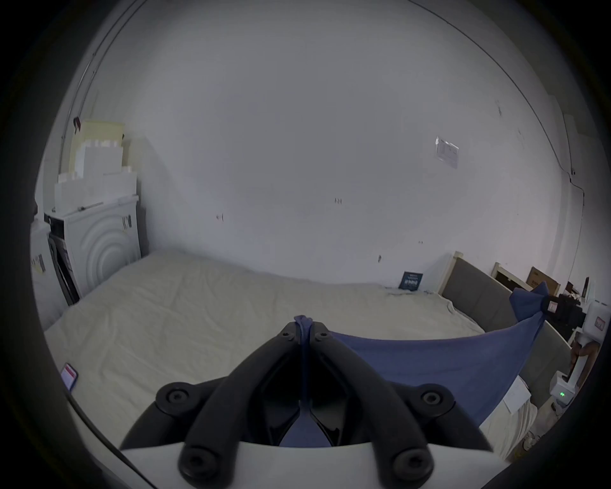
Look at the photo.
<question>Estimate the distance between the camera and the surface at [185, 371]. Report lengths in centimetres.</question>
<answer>I'd estimate 35.9 centimetres.</answer>
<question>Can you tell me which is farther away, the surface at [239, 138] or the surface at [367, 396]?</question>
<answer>The surface at [239, 138] is deeper.</answer>
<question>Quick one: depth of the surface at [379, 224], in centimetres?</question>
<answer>The surface at [379, 224] sits about 100.4 centimetres away.</answer>
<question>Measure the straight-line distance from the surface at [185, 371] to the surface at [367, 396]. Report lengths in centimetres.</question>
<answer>Looks like 57.9 centimetres.</answer>
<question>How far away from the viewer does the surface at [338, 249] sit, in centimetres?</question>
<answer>104.7 centimetres from the camera.</answer>
